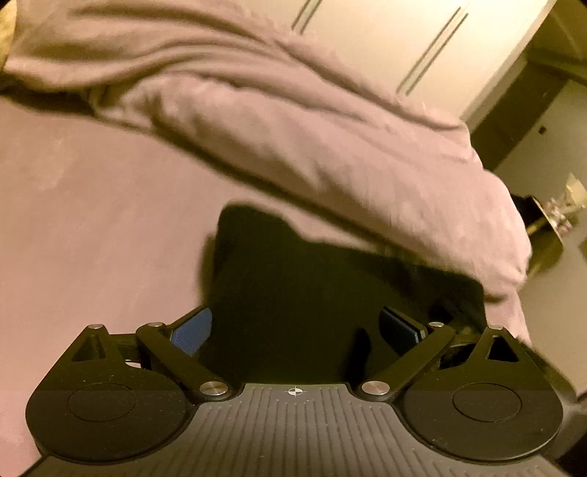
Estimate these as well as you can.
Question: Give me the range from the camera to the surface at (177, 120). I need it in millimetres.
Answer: Roughly 315 mm

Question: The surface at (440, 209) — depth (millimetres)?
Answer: Roughly 360 mm

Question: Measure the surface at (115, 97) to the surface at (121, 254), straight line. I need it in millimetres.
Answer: Roughly 260 mm

